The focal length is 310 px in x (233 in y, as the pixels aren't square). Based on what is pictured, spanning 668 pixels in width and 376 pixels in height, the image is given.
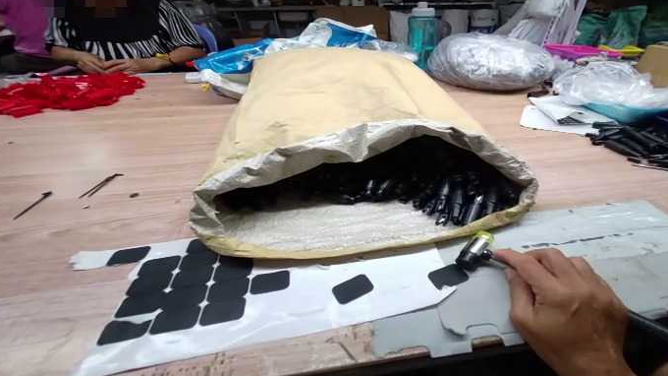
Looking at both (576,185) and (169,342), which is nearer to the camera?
(169,342)

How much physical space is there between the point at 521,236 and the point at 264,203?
1.191ft

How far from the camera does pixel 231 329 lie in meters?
0.34

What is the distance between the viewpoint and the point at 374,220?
16.87 inches

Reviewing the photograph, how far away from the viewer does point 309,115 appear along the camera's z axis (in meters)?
0.51

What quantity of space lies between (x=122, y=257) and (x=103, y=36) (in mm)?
1344

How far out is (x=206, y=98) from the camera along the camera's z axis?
0.94m

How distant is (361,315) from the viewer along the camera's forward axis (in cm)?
32.3

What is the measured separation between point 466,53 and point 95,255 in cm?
96.9

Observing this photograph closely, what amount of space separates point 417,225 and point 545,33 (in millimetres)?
1365

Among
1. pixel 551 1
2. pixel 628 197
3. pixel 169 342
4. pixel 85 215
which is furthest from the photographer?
pixel 551 1

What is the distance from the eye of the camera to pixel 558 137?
568mm

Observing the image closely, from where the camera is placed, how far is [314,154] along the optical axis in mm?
429

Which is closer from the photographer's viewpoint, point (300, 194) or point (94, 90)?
point (300, 194)

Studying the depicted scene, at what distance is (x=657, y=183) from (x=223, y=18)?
179.26 inches

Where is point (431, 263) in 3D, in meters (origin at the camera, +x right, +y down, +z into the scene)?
(0.112, 0.112, 0.353)

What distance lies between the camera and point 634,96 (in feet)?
1.73

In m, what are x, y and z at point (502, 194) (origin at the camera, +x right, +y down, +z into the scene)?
(0.235, 0.014, 0.399)

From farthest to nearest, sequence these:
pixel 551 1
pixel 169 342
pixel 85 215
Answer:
pixel 551 1
pixel 85 215
pixel 169 342

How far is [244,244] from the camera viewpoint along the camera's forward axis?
387 millimetres

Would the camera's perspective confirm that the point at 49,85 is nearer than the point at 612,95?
No

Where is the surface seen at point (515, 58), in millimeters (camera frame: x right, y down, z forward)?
(504, -477, 727)

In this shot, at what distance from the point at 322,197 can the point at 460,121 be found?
279 mm
